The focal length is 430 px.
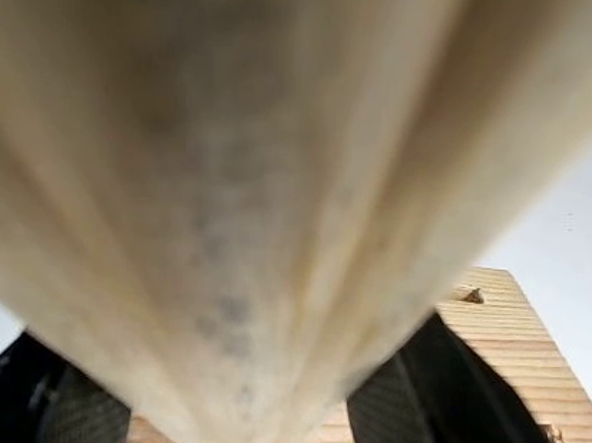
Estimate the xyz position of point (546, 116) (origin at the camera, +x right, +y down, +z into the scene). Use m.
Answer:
(0.033, -0.014, 0.062)

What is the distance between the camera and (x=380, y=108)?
0.054 meters

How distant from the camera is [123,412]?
7.6cm

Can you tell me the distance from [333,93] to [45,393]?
0.055m

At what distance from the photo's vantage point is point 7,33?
0.179 feet

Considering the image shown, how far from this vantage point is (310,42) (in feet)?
0.169

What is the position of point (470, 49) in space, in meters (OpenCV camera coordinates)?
(0.021, -0.021, 0.056)

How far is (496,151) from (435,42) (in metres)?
0.016

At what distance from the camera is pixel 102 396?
68mm

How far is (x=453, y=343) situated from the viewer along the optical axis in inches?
2.55

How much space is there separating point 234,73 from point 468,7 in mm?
30

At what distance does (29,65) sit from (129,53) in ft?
0.047

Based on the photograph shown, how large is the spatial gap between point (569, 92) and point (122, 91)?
0.195 feet

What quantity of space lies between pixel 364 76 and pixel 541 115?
2.6 centimetres

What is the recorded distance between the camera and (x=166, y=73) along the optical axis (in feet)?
0.169

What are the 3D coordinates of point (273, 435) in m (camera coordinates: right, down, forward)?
(-0.004, 0.038, 0.075)

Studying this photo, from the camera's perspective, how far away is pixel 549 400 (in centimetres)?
20.4

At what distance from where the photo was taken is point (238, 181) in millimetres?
52
